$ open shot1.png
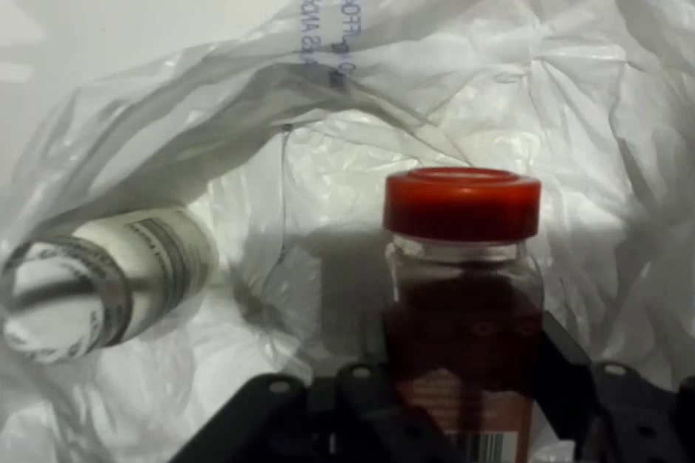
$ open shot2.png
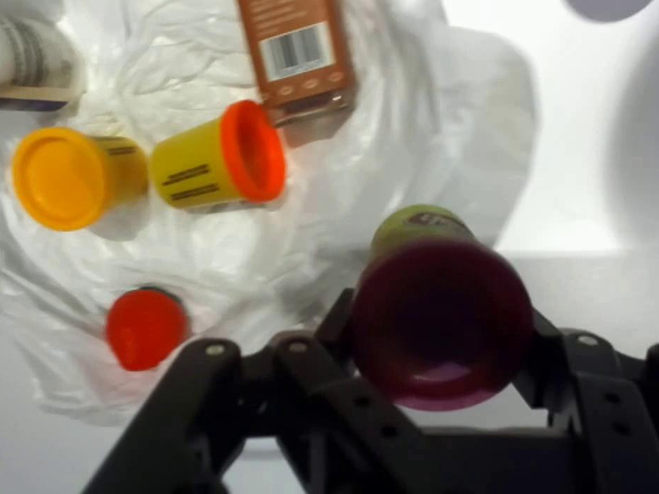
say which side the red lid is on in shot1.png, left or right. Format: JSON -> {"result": "right"}
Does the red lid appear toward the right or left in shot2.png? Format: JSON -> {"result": "left"}
